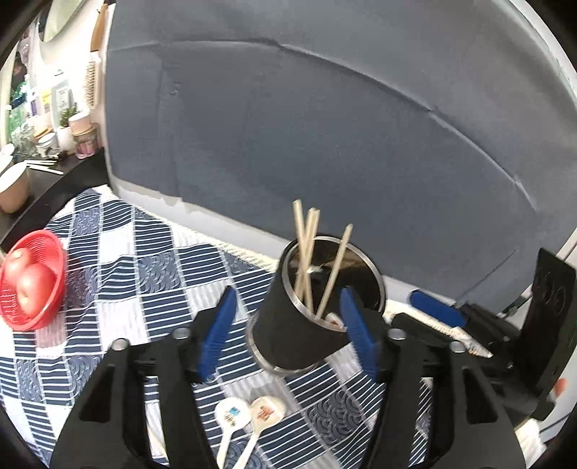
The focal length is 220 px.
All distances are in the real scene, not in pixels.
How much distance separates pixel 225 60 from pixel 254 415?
452 millimetres

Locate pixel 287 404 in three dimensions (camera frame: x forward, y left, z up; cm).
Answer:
(22.1, -0.1, -21.6)

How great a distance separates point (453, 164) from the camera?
0.240 m

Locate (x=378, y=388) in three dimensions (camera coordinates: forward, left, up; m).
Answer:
(0.259, -0.139, -0.236)

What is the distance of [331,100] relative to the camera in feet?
0.777

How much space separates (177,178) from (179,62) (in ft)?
0.713

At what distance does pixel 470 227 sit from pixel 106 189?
75.1 centimetres

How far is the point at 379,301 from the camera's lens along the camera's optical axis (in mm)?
184

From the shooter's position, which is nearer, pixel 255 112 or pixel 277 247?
pixel 255 112

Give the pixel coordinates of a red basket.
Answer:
(56, 255)

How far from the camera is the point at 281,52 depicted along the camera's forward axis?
20.6 centimetres

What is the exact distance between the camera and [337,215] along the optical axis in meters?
0.354

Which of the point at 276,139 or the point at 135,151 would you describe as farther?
the point at 135,151

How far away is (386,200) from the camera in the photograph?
312 mm

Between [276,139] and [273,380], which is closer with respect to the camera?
[273,380]

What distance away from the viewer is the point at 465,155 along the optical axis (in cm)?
22.5

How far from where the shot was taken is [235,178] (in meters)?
0.349

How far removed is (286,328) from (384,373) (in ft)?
0.410
